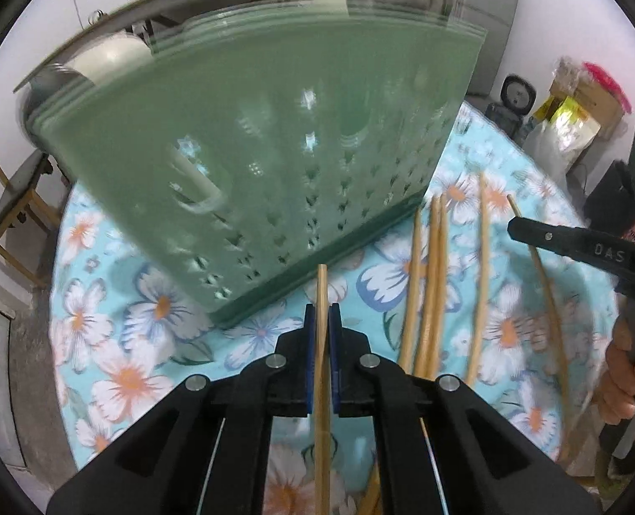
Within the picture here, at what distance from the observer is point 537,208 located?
0.191 meters

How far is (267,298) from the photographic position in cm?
14.6

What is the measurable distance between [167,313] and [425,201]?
0.681 feet

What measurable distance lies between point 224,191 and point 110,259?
159 millimetres

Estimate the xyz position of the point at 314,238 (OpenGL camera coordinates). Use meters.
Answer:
(-0.001, 0.010, -0.136)

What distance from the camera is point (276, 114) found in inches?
2.58

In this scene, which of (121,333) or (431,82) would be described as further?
(121,333)

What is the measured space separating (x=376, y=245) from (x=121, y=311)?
18.3cm

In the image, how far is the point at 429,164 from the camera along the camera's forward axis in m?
0.153

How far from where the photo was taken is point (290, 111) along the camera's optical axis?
67 mm

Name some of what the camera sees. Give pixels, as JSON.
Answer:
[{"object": "wooden chair", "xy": [20, 193]}]

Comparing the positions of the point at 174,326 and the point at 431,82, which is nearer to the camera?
the point at 431,82

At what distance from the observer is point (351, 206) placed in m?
0.133

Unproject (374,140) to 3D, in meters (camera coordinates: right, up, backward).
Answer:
(0.024, 0.051, -0.101)

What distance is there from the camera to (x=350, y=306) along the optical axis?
0.147 metres

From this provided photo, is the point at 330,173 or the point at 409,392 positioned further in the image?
the point at 330,173

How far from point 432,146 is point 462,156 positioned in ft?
0.397

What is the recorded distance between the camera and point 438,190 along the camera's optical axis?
0.646 ft
